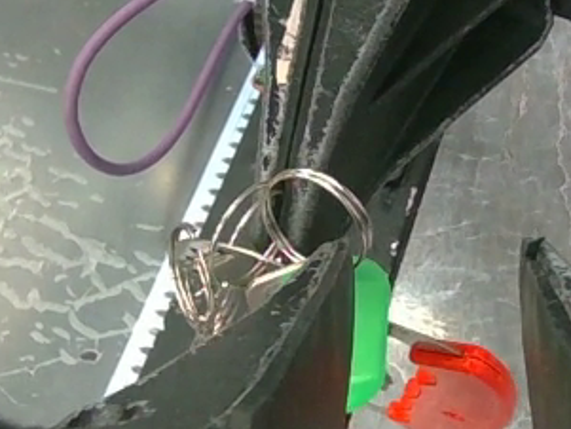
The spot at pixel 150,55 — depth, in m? 0.553 m
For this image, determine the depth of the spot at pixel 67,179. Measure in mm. 529 mm
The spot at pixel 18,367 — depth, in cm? 49.0 cm
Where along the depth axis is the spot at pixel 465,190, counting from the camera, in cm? 48.0 cm
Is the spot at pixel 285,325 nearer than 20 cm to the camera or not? yep
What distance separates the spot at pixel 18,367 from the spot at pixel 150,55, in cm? 20.5 cm
